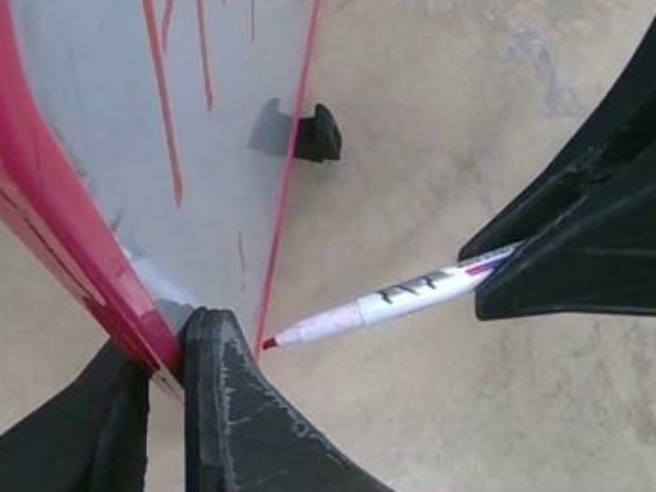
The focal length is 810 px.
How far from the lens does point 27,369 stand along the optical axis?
300 mm

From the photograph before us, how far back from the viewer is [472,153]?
1.358 ft

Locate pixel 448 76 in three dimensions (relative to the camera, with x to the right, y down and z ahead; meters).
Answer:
(0.060, -0.088, 0.421)

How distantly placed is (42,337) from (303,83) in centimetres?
16.6

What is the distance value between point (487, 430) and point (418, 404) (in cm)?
3.6

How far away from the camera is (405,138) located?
0.400 metres

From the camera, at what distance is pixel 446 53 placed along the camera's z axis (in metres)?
0.424

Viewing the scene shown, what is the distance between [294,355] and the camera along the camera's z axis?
347 millimetres

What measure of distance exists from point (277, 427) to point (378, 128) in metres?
0.315

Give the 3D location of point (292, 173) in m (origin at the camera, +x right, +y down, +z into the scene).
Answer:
(-0.017, -0.033, 0.370)

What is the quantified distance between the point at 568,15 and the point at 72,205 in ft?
1.449

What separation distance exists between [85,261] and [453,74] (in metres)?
0.364

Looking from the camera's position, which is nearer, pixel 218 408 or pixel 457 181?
pixel 218 408

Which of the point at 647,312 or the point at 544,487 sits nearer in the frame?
the point at 647,312

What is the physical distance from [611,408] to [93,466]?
1.213ft

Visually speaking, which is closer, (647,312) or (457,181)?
(647,312)

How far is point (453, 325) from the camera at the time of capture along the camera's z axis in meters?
0.384

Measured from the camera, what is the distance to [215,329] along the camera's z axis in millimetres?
128

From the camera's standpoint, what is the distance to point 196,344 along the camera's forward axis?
0.119 meters

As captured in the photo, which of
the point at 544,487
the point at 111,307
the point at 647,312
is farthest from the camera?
the point at 544,487

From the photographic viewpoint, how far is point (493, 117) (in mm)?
426

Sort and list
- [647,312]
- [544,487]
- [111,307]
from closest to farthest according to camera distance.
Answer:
[111,307]
[647,312]
[544,487]

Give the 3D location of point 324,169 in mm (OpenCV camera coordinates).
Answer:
(-3, -36, 377)
